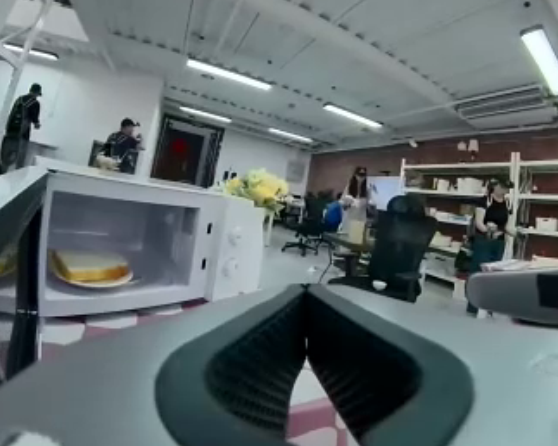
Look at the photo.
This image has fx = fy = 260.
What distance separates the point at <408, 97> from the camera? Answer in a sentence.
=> The distance from the camera to the point at <408, 97> is 347 cm.
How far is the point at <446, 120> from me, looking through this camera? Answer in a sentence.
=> The distance from the camera to the point at <446, 120> is 361 cm.
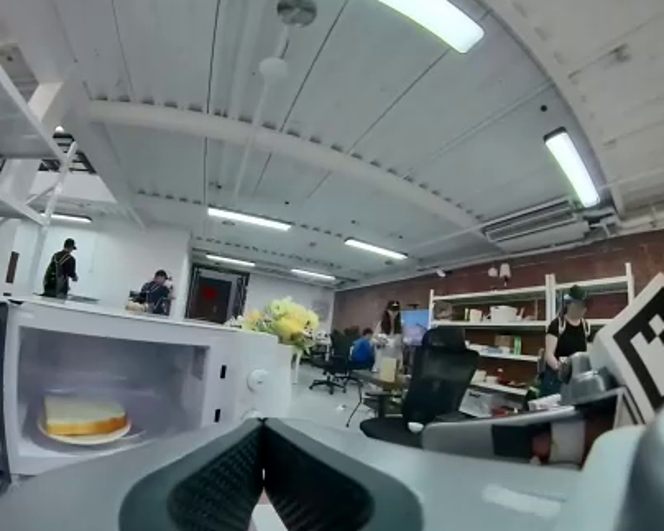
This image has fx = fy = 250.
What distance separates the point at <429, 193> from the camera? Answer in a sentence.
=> The distance from the camera to the point at <429, 193> is 317 cm.
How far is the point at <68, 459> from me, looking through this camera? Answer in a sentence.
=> The distance from the camera to the point at <68, 459> is 14 cm.
